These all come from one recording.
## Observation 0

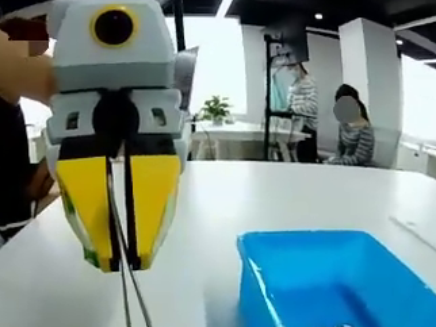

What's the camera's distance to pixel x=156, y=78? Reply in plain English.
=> Maybe 0.18 m.
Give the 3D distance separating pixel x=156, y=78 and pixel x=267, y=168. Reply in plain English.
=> Somewhere around 0.61 m.
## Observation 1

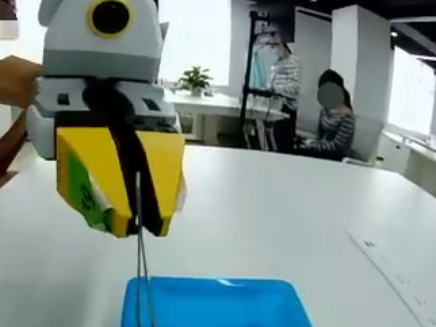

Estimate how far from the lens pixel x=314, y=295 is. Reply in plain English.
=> Somewhere near 0.26 m.
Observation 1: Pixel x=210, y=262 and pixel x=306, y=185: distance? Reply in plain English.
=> roughly 0.37 m
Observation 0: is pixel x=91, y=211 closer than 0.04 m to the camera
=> no
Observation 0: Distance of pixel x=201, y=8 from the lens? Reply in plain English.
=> Roughly 4.04 m.
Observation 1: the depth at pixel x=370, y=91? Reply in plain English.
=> 3.69 m.
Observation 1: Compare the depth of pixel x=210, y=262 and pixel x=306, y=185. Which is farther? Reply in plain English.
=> Pixel x=306, y=185 sits farther back.
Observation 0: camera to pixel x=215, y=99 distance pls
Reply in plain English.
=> Maybe 3.35 m.
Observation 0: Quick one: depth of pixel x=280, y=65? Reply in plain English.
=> Somewhere near 1.99 m.
